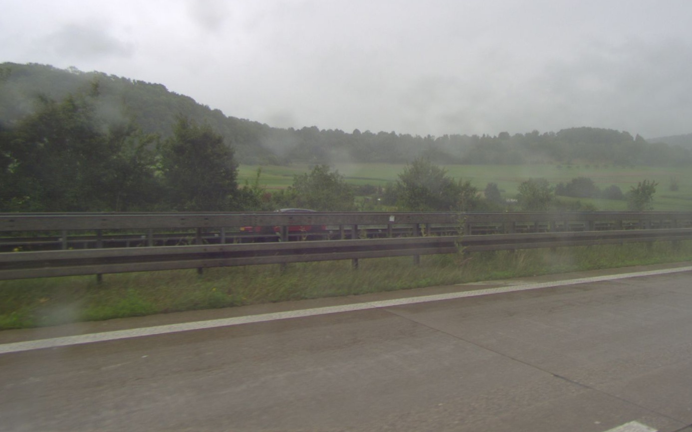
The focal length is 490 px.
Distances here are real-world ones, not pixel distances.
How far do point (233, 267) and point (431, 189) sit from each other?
3529 centimetres

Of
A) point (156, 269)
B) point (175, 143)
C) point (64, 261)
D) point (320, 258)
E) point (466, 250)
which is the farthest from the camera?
point (175, 143)

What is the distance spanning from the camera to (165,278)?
690cm

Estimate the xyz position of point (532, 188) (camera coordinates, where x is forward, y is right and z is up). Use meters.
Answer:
(48.99, 18.67, 2.66)

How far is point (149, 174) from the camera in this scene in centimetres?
2952

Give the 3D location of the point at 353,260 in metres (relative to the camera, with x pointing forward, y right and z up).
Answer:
(8.44, 0.13, -0.72)

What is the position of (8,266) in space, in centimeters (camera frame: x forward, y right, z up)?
(576, -393, -56)

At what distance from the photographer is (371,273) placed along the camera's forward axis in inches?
315

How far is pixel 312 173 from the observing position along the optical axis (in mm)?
67955

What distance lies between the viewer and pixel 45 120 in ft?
87.8

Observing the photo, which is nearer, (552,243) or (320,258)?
(320,258)

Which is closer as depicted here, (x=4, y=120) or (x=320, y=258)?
(x=320, y=258)

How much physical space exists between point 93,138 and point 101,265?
24.0 m

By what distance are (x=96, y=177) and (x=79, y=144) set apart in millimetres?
2085

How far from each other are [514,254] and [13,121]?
85.1 ft

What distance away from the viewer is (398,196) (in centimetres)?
4105

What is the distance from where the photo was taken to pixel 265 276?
711 cm

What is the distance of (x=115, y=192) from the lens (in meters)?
29.2

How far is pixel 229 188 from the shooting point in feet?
107

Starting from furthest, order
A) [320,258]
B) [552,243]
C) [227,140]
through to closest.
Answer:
[227,140] → [552,243] → [320,258]

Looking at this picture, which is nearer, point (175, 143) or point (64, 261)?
point (64, 261)

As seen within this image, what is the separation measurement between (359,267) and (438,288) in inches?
56.2

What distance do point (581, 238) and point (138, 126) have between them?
28.4 m
